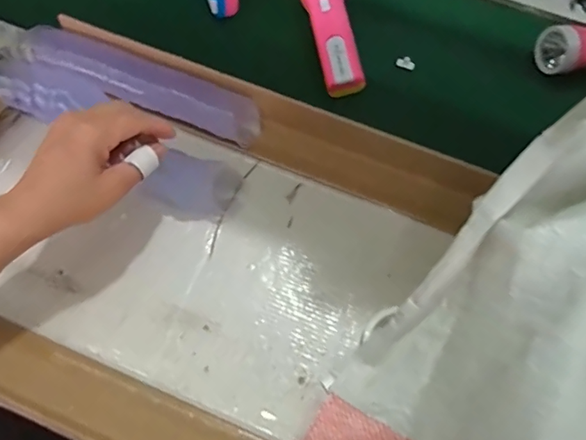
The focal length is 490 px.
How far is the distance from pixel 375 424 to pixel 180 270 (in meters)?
0.21

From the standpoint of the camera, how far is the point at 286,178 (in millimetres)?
493

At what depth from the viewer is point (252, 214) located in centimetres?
47.4

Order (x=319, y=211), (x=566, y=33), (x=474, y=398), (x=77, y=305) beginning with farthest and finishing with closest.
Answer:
1. (x=566, y=33)
2. (x=319, y=211)
3. (x=77, y=305)
4. (x=474, y=398)

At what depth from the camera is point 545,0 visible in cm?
65.7

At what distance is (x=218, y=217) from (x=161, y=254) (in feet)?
0.20

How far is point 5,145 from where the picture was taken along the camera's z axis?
489mm

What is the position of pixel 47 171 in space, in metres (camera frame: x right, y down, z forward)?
(-0.170, -0.033, 0.334)

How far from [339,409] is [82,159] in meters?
0.26

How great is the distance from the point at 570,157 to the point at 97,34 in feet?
1.48

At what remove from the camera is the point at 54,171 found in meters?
0.34

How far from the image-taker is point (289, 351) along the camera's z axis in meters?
0.42

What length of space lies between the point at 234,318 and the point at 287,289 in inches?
2.07

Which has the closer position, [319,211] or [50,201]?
[50,201]

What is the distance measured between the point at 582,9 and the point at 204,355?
63.7 cm

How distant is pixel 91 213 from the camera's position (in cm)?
36.0

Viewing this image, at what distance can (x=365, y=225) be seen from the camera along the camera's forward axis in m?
0.48

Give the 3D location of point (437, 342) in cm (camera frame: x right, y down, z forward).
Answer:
(10.2, 8.7, 35.8)

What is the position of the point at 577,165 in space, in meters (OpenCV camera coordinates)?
(0.188, -0.036, 0.331)

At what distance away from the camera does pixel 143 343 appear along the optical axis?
421 mm

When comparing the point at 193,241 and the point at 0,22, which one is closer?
the point at 193,241

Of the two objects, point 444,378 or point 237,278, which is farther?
point 237,278

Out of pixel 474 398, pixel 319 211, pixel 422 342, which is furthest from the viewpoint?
pixel 319 211
